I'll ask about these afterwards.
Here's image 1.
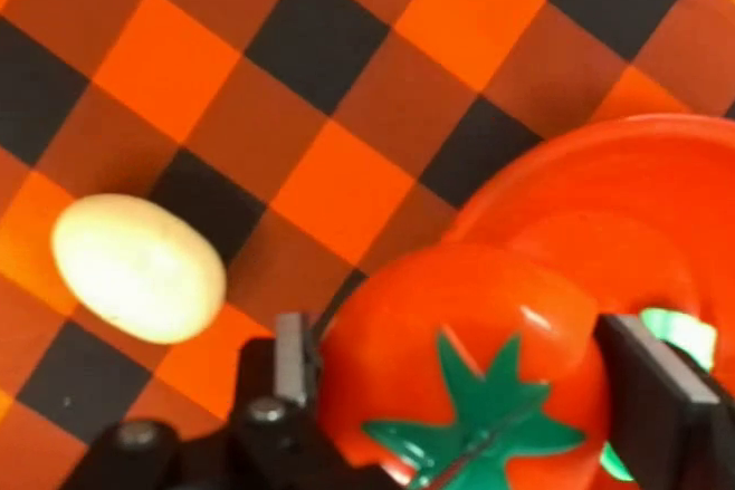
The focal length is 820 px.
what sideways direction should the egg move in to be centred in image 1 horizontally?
Right
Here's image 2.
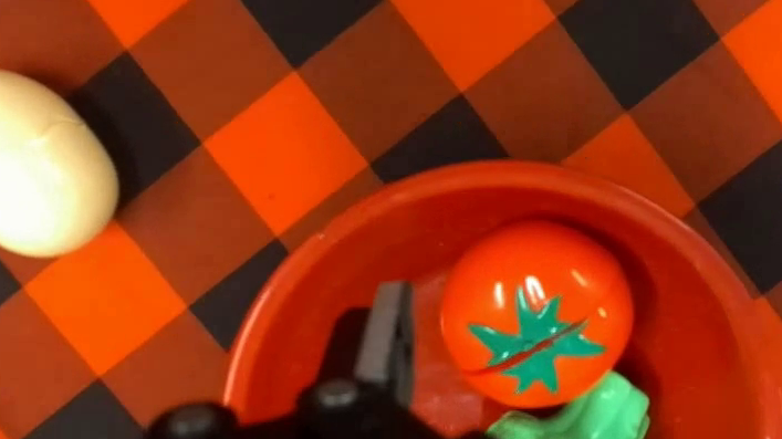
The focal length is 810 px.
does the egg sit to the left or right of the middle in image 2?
Left
